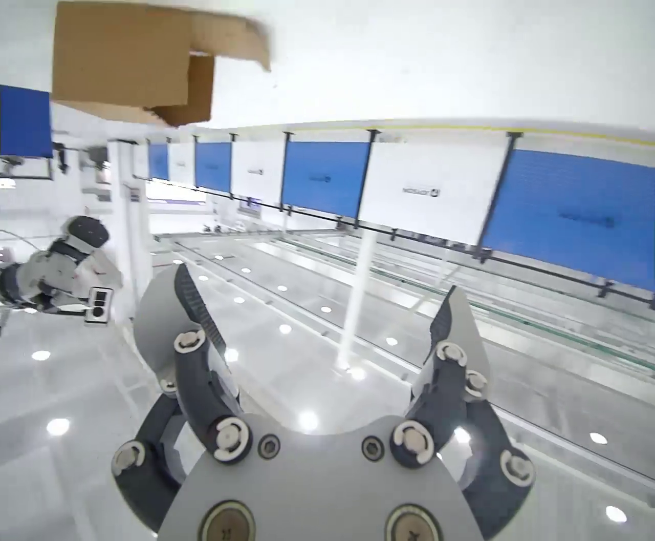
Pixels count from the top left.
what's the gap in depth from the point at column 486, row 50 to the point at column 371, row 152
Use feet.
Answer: 8.9
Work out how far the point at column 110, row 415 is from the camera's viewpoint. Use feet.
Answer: 14.6
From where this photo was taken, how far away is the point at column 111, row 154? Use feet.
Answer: 17.8
